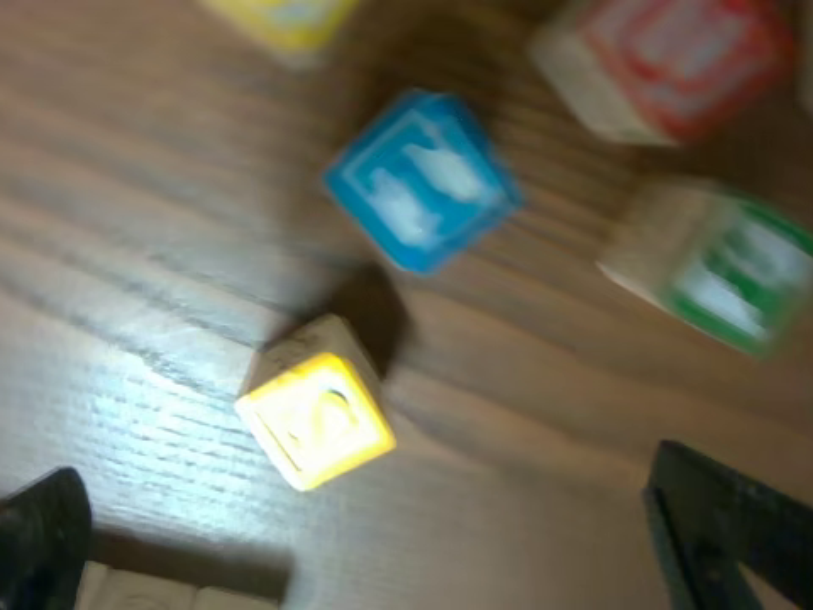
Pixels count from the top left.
**Question:** Distance of the blue cube seen at (422,177) from the gripper fingertips, in cm? Digits only.
**Answer:** 6.9

**Question:** Does the TCP fall short of the yellow cube seen at (317,421) after 2 centimetres along its heading? Reply YES or NO.
**Answer:** YES

